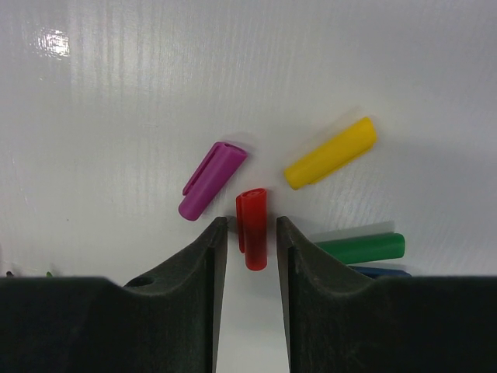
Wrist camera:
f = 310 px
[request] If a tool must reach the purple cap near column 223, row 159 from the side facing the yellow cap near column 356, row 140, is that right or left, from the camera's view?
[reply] right
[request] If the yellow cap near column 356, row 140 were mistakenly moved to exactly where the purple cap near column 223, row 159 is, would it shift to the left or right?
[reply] left
